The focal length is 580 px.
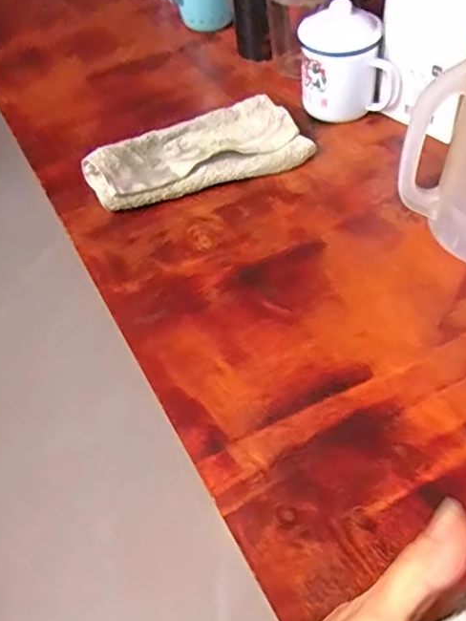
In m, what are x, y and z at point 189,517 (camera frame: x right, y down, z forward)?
(-0.086, 0.412, 1.136)

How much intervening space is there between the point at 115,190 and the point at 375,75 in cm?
33.6

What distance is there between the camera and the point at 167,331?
548 millimetres

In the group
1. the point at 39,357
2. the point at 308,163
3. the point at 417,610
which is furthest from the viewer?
the point at 39,357

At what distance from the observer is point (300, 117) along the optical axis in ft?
2.407

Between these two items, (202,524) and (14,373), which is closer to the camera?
(202,524)

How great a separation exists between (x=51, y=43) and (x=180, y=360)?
2.274ft

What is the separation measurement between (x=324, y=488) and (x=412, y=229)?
29.4cm

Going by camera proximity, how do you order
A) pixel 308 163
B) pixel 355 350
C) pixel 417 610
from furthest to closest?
pixel 308 163, pixel 355 350, pixel 417 610

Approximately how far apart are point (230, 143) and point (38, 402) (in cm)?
72.9

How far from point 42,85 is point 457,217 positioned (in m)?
0.618

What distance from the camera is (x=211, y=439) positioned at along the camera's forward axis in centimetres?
46.3

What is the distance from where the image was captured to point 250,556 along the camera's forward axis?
0.406m

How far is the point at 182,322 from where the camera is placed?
21.68 inches

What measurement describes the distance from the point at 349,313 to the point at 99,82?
552mm

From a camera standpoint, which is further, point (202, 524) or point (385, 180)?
point (202, 524)

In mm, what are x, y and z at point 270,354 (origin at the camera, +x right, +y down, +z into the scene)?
(34, 40, 511)

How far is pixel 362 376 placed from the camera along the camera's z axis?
47.9cm

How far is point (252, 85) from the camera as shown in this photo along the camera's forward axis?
81.6 centimetres

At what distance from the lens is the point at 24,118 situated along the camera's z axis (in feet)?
2.661

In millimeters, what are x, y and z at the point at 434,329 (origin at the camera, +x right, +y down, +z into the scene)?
(179, 17, 505)

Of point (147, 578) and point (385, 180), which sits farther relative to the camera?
point (147, 578)

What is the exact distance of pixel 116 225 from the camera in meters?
0.646
